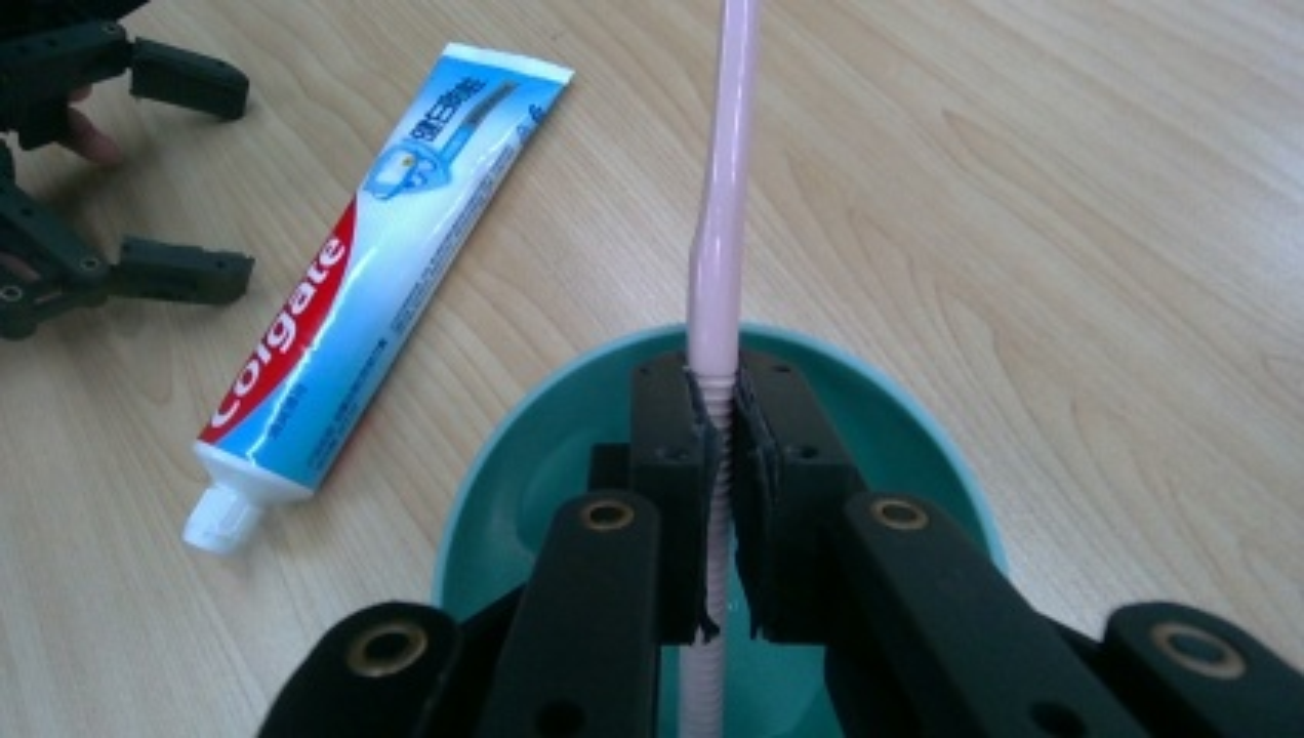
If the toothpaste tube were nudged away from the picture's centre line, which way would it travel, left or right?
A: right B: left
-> B
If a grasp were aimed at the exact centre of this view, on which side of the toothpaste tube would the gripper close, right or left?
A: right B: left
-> A
